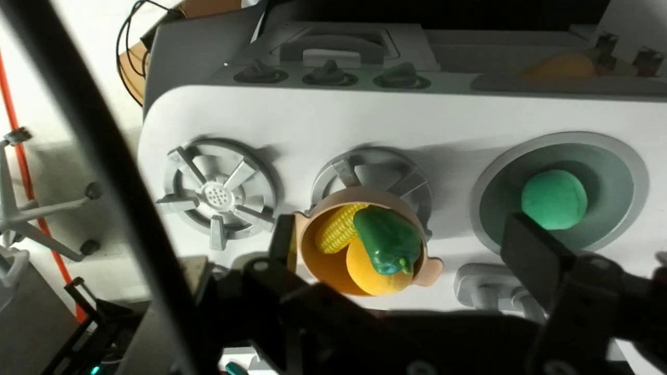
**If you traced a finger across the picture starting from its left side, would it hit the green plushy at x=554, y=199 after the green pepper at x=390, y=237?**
yes

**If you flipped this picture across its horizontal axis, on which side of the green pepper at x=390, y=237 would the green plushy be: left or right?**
right

